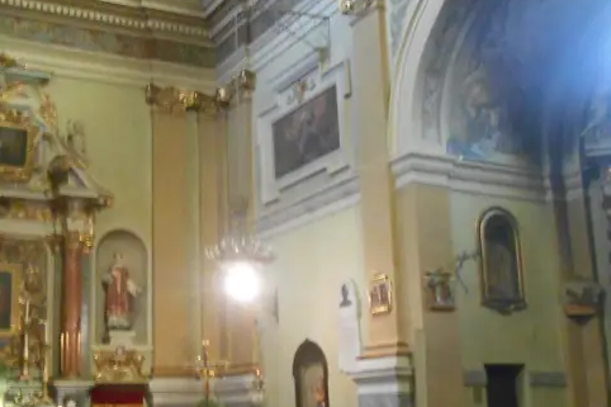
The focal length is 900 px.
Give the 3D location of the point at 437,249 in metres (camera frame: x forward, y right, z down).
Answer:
(9.68, 1.39, 0.48)

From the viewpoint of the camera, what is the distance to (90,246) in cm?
1262

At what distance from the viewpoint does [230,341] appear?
12.8 meters

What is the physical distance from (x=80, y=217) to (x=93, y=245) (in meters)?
0.45

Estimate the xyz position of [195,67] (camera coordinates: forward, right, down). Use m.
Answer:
(14.18, -1.75, -2.16)

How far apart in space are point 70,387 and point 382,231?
5.00 m

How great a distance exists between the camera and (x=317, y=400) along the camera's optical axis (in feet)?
36.6

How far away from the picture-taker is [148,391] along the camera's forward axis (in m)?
12.6

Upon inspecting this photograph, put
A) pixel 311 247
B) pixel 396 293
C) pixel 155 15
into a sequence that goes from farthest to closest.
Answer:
pixel 155 15 → pixel 311 247 → pixel 396 293

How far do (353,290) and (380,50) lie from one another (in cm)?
276

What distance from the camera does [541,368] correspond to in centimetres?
1034

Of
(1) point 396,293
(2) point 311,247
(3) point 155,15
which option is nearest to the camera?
(1) point 396,293

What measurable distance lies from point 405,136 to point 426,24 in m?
1.20

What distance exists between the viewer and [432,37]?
9.69m

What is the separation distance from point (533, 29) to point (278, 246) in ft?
14.2

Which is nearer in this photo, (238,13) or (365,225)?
(365,225)

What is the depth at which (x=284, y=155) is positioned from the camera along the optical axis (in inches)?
486

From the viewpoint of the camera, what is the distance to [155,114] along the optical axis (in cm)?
1365

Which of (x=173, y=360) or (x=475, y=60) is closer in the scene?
(x=475, y=60)

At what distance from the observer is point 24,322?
12.0 m

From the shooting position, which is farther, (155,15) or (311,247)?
(155,15)

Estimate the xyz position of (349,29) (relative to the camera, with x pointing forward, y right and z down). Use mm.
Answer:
(11003, 520, -2107)

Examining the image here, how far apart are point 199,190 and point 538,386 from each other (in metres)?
5.86
